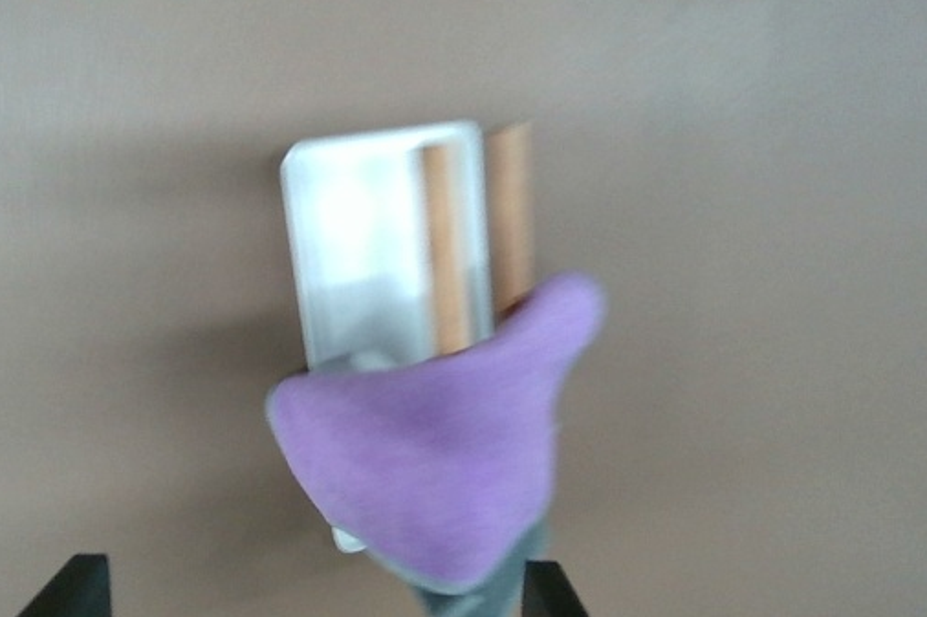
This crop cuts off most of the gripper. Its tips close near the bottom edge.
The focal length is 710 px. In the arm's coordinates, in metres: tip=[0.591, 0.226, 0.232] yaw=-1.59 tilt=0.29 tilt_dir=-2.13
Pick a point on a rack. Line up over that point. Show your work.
Rack: pixel (359, 237)
Spot straight below the gripper: (239, 352)
Offset right in the image ~ 0.066 m
Offset up in the image ~ 0.060 m
Image right, in the arm's axes = (cos(yaw), sin(yaw)) = (cos(-1.59), sin(-1.59)) = (-0.019, -1.000)
Image up, in the arm's axes = (-sin(yaw), cos(yaw)) = (1.000, -0.019)
Move = offset right * image right + offset up * image up = 0.066 * (-0.019, -1.000) + 0.060 * (1.000, -0.019) = (0.059, -0.067) m
New position = tip + move = (0.591, 0.226) + (0.059, -0.067) = (0.650, 0.159) m
Length of the move = sqrt(0.059**2 + (-0.067)**2) = 0.089 m
Lined up before moving (within 0.02 m)? 0.089 >= 0.02, so no
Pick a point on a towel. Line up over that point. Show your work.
Towel: pixel (433, 456)
Spot straight below the gripper: (239, 352)
Offset right in the image ~ 0.067 m
Offset up in the image ~ -0.019 m
Image right, in the arm's axes = (cos(yaw), sin(yaw)) = (cos(-1.59), sin(-1.59)) = (-0.019, -1.000)
Image up, in the arm's axes = (-sin(yaw), cos(yaw)) = (1.000, -0.019)
Move = offset right * image right + offset up * image up = 0.067 * (-0.019, -1.000) + (-0.019) * (1.000, -0.019) = (-0.020, -0.067) m
New position = tip + move = (0.591, 0.226) + (-0.020, -0.067) = (0.571, 0.159) m
Length of the move = sqrt((-0.020)**2 + (-0.067)**2) = 0.070 m
Lined up before moving (within 0.02 m)? 0.070 >= 0.02, so no
